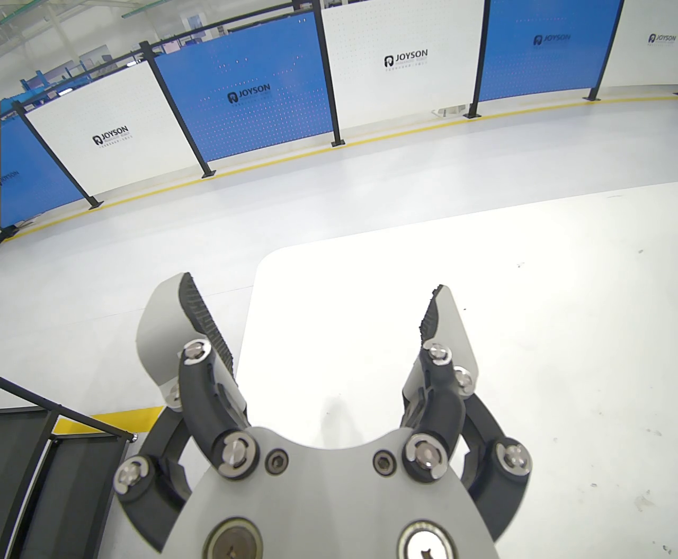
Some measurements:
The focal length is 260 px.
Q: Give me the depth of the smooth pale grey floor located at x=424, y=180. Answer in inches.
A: 73.2
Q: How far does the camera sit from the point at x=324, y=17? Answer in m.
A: 1.863
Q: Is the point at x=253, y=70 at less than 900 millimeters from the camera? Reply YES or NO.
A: NO.
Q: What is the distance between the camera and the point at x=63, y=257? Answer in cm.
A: 208.3
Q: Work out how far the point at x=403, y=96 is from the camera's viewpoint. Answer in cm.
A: 235.4
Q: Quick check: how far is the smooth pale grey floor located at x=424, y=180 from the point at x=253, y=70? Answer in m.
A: 1.718
